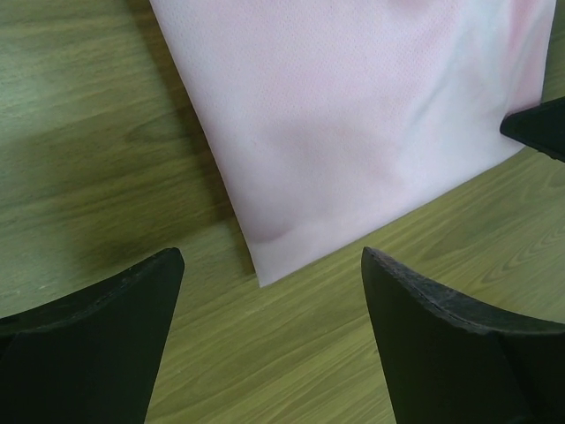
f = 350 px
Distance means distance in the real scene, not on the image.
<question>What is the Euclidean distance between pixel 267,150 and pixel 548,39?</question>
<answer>Roughly 20.7 cm.</answer>
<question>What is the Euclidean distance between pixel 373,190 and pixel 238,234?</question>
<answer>Roughly 8.0 cm.</answer>
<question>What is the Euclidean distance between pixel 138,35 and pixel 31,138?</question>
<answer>Roughly 5.5 cm.</answer>
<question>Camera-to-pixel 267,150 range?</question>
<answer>The depth is 15.8 cm.</answer>
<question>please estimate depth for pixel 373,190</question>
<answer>Pixel 373,190 sits about 19.6 cm away.</answer>
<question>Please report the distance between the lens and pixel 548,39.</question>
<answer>It's roughly 22.1 cm from the lens.</answer>
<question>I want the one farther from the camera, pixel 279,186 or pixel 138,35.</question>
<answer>Pixel 279,186 is farther.</answer>
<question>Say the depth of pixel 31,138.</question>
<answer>12.6 cm or so.</answer>
